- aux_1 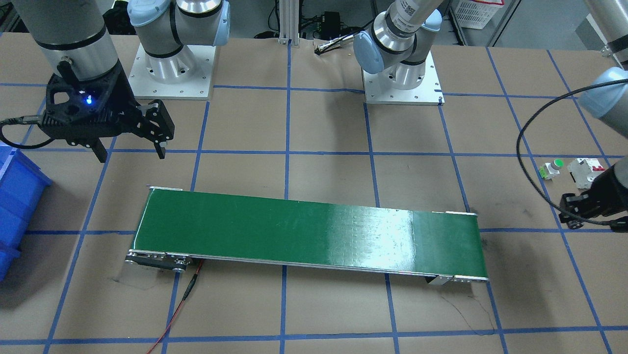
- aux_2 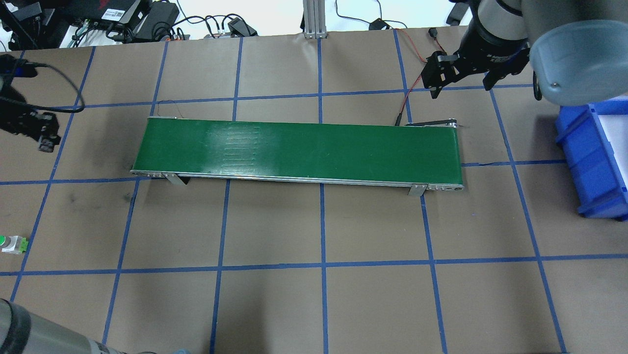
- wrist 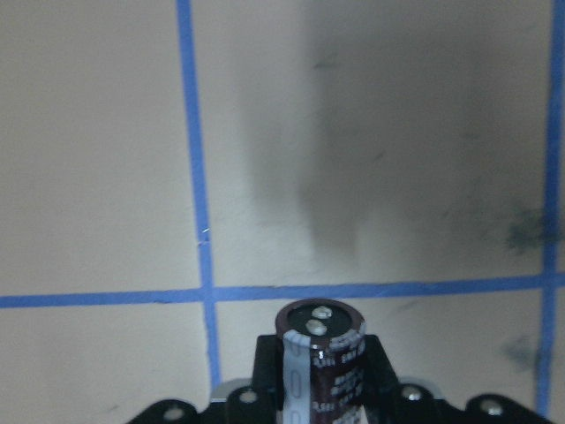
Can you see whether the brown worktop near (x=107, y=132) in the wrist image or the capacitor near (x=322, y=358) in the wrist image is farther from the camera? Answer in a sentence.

The farther one is the brown worktop.

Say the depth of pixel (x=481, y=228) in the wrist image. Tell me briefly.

Approximately 28.2 cm.

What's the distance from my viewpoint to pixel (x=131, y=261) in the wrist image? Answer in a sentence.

It's 30.6 cm away.

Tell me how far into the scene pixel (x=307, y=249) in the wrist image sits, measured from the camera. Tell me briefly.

About 29.5 cm.

